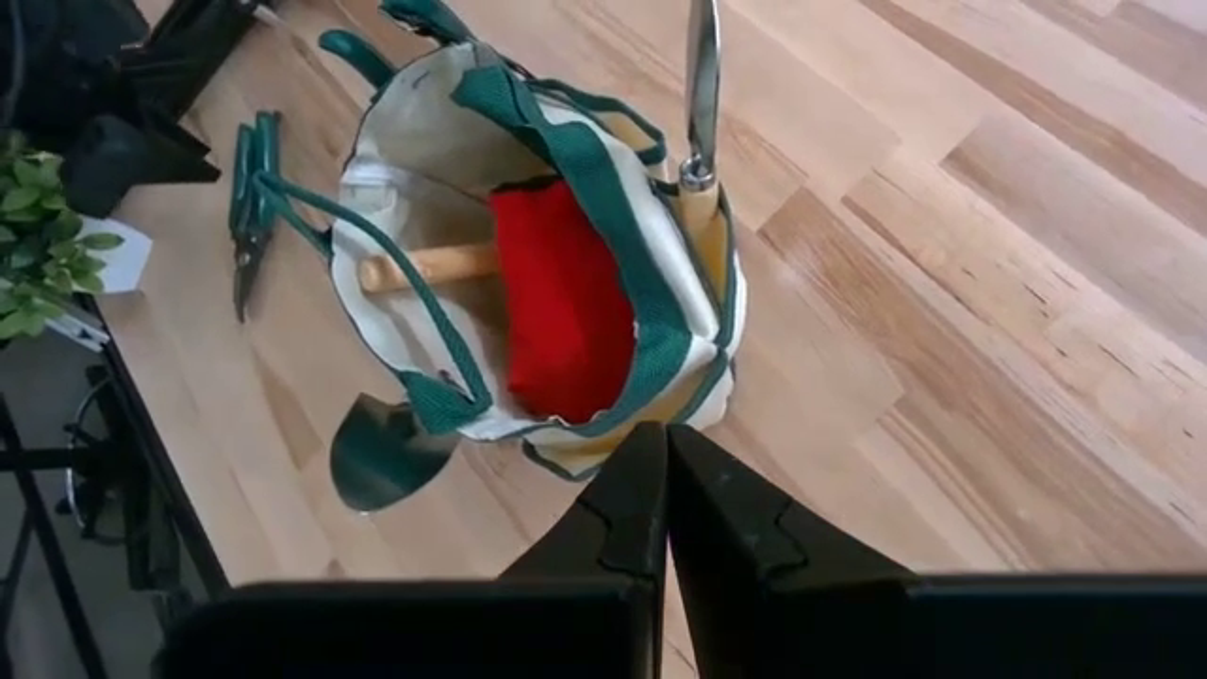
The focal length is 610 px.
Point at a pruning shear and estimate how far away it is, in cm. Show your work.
Location: (257, 149)
Edge pixels: (244, 319), (259, 114)
Apparent size = √((259 - 244)² + (319 - 114)²) = 206 px
Physical size ≈ 16.6 cm
Distance from the camera = focal length · physical size / apparent size = 610 · 16.6 / 206 = 49.2 cm
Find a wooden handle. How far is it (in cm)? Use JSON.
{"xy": [455, 263], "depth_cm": 29.4}
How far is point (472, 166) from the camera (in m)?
0.305
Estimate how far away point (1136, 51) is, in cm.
29.2
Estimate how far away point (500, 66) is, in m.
0.247
